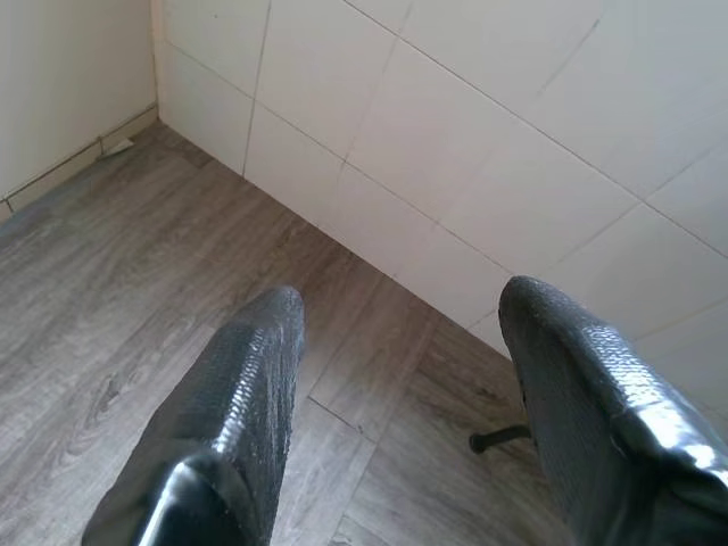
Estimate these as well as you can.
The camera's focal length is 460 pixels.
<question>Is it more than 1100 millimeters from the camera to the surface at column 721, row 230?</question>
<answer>No</answer>
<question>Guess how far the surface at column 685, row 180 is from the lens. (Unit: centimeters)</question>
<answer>55.2 centimeters</answer>
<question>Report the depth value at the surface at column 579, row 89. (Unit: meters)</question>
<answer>0.540 meters</answer>
